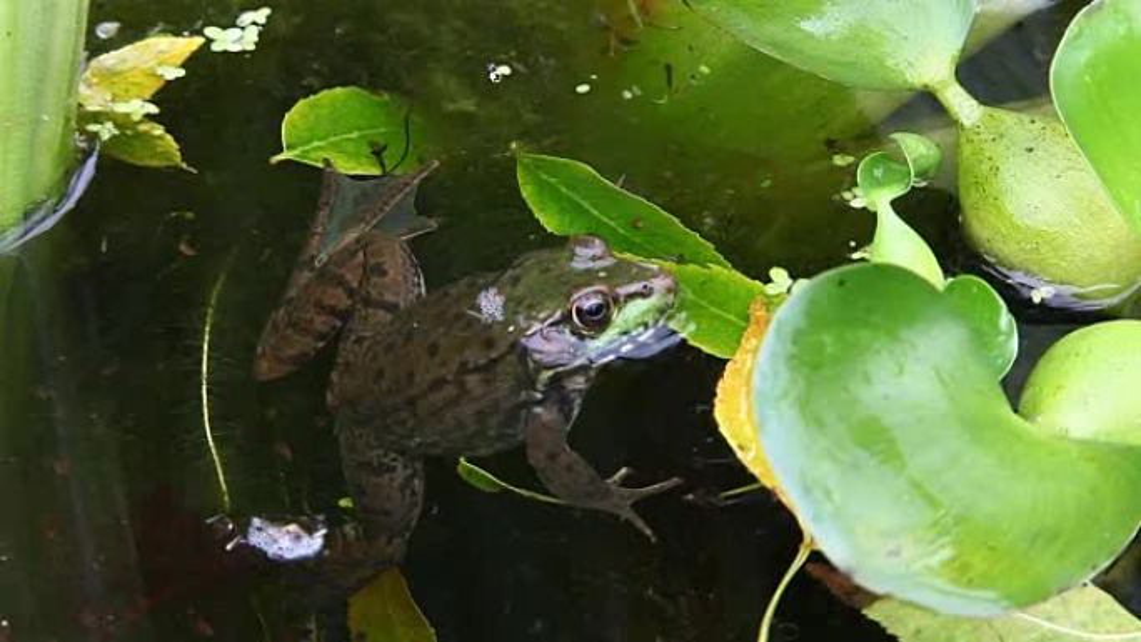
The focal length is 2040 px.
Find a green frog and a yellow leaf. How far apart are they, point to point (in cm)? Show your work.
Green frog: at (456, 356), depth: about 39.8 cm
Yellow leaf: at (743, 401), depth: about 34.6 cm
Offset in the image plane: about 5.2 cm
Depth offset = 39.8 - 34.6 = 5.2 cm
Total distance = sqrt(offset in the image plane^2 + depth offset^2) = sqrt(5.2^2 + 5.2^2) = 7.4 cm
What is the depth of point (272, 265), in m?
0.436
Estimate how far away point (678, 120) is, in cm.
44.7
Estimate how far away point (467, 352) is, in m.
0.399
